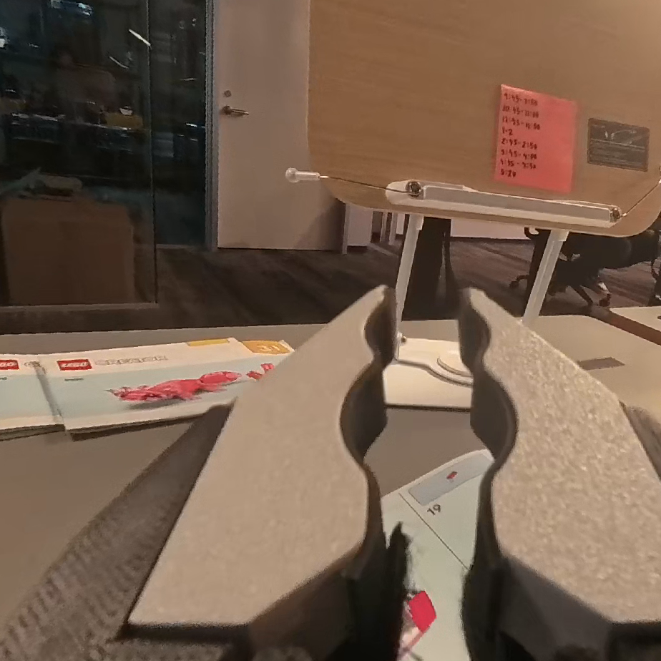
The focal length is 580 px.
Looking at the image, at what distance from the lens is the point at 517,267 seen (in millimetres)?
4335

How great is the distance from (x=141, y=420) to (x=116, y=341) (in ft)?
0.527

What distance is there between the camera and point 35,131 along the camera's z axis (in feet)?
13.299

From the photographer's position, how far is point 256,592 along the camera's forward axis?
6.8 cm

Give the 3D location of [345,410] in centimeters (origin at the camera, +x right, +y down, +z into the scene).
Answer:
(0.3, 1.3, 9.5)

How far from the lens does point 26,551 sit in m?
0.287

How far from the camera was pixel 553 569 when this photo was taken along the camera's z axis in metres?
0.064

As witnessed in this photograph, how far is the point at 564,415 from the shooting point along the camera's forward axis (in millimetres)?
87

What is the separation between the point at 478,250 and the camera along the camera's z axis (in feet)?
15.915

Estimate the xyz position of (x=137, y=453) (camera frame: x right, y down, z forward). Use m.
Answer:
(-0.110, 0.076, 0.371)

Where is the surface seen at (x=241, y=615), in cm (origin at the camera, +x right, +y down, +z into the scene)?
(-0.9, 3.2, 6.6)

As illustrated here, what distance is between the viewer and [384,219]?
496.6 cm

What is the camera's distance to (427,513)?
0.308 metres
